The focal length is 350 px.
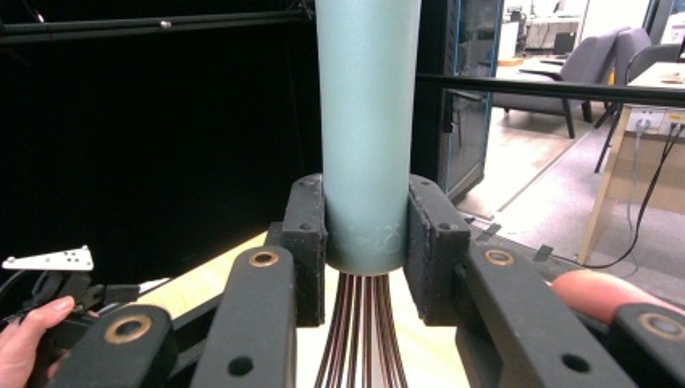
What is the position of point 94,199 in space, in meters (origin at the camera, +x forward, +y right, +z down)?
(1.009, -0.715, 0.017)

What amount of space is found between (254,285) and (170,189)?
48.47 inches

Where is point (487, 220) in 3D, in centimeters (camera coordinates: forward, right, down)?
(187.0, 77.6, 14.4)

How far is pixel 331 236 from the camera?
0.09 metres

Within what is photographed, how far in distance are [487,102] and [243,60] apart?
147.0 centimetres

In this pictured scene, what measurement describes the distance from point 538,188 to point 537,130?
1203mm

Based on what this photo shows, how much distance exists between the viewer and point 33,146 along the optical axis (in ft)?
2.87

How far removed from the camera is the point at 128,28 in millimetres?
917

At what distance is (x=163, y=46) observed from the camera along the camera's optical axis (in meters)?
1.01

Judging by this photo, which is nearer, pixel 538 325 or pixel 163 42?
pixel 538 325

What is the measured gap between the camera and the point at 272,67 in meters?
1.30

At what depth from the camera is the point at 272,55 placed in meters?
1.28

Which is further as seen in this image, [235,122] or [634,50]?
[634,50]

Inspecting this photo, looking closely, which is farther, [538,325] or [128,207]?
[128,207]

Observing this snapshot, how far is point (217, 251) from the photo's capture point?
137.3 centimetres

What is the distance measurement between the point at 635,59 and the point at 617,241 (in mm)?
971

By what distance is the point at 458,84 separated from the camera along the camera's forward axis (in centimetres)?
115.0

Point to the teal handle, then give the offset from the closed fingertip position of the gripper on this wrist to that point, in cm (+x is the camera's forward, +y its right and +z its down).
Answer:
(367, 122), offset (-3.1, -0.3, -2.3)
